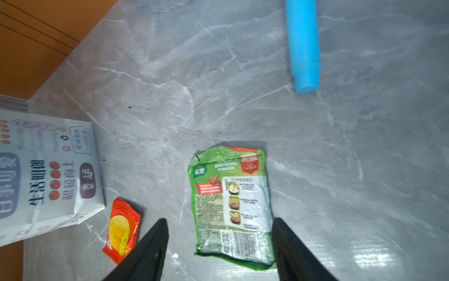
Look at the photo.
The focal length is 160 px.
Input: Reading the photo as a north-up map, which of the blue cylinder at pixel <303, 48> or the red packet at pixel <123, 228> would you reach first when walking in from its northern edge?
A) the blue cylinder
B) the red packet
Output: A
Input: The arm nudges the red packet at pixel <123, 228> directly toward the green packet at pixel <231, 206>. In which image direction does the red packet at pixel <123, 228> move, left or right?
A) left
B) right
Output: B
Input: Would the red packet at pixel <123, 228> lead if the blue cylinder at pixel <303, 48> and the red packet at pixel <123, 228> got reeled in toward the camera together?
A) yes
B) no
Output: B
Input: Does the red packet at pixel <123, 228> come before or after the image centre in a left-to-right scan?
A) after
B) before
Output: B
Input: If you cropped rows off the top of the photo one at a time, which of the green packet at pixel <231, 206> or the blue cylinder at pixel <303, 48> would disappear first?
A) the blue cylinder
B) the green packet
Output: A
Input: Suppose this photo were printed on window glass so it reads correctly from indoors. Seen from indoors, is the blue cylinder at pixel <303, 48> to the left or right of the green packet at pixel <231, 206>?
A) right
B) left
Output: A
